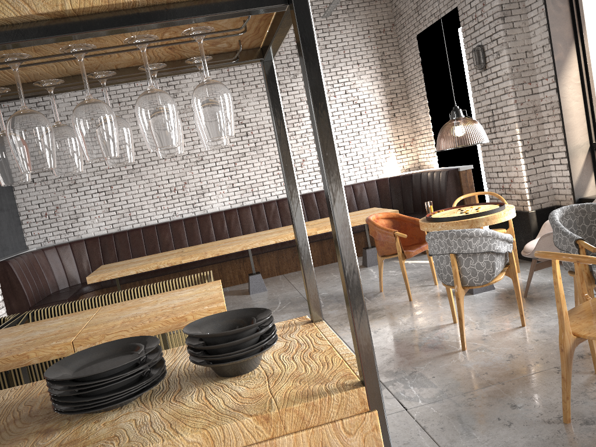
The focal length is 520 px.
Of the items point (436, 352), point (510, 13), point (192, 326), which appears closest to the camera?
point (192, 326)

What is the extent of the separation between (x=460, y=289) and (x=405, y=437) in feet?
4.50

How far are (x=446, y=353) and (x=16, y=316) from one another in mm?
3881

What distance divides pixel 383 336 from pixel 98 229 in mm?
5721

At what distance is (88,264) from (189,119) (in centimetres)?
284

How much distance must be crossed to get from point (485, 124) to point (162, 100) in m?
5.88

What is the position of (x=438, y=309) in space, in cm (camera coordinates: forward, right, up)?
(491, 134, -92)

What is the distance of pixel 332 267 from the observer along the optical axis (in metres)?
7.87

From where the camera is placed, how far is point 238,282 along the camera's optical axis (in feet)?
26.0

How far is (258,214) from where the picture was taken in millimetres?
8436

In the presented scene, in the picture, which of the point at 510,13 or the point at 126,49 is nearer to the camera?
the point at 126,49

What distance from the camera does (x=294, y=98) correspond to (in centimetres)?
896

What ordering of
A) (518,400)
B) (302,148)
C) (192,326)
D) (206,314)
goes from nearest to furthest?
(192,326)
(518,400)
(206,314)
(302,148)

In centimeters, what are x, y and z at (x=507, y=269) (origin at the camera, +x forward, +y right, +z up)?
(406, 165, -45)

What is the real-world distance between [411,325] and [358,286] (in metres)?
3.66

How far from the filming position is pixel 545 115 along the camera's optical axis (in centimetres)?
582

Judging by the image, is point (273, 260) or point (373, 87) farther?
point (373, 87)

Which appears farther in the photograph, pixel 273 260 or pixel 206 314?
pixel 273 260

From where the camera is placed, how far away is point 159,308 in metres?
3.81

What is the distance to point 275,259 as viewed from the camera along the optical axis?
26.3 ft

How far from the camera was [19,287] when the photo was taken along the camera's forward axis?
651 centimetres

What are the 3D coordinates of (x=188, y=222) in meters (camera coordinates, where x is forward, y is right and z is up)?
(8.27, -1.76, -0.15)

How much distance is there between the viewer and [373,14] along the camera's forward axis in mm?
9127
